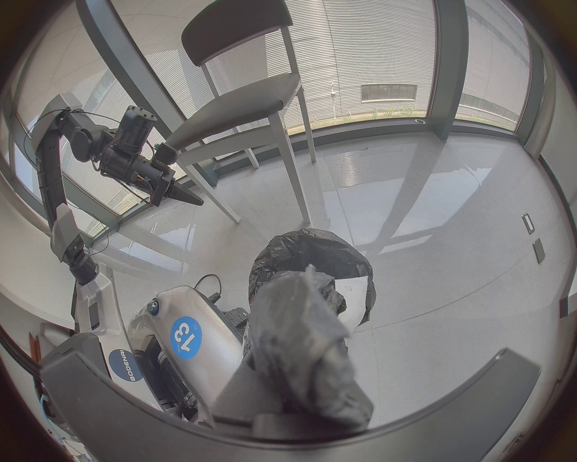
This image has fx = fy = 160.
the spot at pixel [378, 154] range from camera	67.1 centimetres
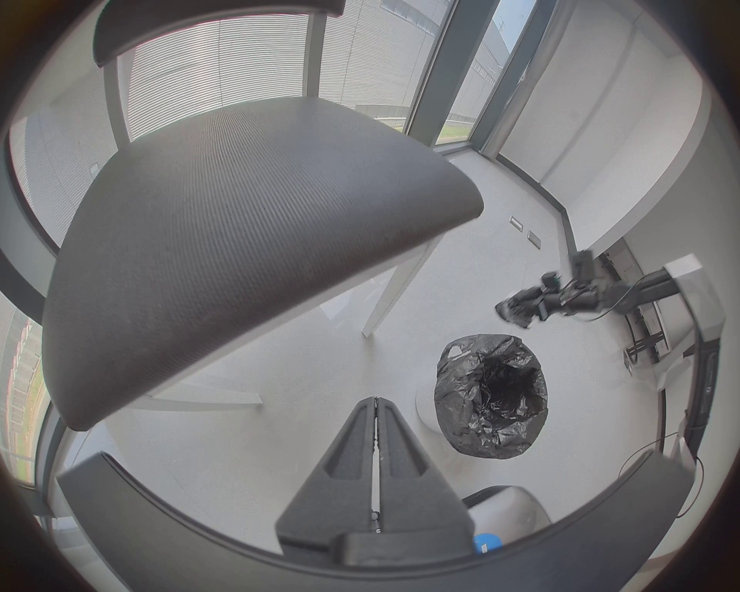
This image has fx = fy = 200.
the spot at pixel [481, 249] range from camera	84.9 centimetres
